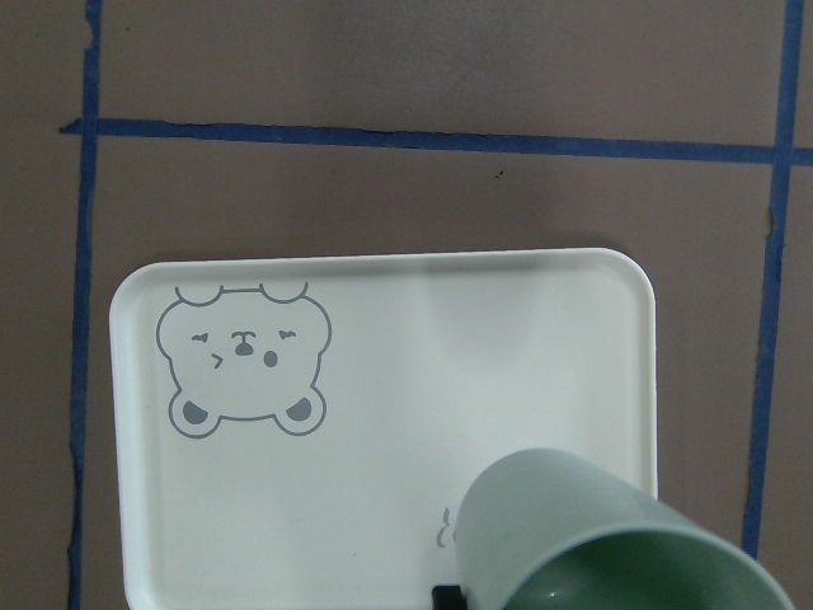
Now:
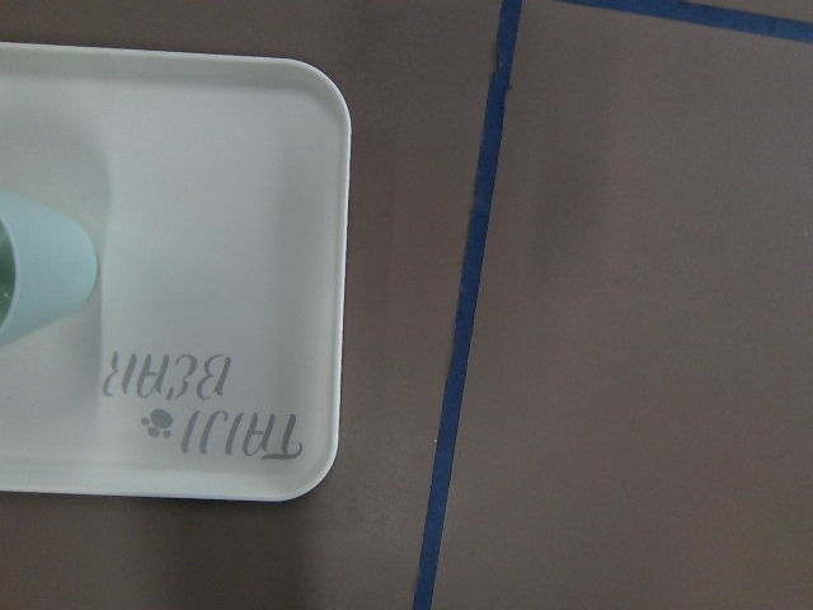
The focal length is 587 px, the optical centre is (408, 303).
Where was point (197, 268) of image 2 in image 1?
[515, 431]
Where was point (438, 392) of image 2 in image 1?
[739, 525]
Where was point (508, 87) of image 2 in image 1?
[783, 246]
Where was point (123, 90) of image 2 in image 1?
[444, 283]
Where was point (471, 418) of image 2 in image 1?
[771, 547]
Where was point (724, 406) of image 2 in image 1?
out of view
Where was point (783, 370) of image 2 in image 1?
out of view
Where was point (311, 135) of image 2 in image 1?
[610, 306]
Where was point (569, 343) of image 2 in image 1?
out of view
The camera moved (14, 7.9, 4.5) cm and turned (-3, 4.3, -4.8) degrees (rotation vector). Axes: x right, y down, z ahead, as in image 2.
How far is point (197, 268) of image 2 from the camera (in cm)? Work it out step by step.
Match in image 1: (515, 431)
Lens distortion: small
Corrected for the turn = (515, 431) rotated by (3, -4.3, 4.8) degrees = (460, 405)
Shift in x = 460 - 197 = 263 px
Pixels from centre = 460 - 408 = 52 px
Depth = (focal length * move right - pixels from centre * move ahead) / shift = (587 * 14 - 52 * 4.5) / 263 = (8218 - 234) / 263 = 7984 / 263 = 30.4 cm
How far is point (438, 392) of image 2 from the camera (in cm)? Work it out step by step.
Match in image 1: (739, 525)
Lens distortion: small
Corrected for the turn = (739, 525) rotated by (3, -4.3, 4.8) degrees = (661, 507)
Shift in x = 661 - 438 = 223 px
Pixels from centre = 661 - 408 = 253 px
Depth = (focal length * move right - pixels from centre * move ahead) / shift = (587 * 14 - 253 * 4.5) / 223 = (8218 - 1138.5) / 223 = 7079.5 / 223 = 31.7 cm
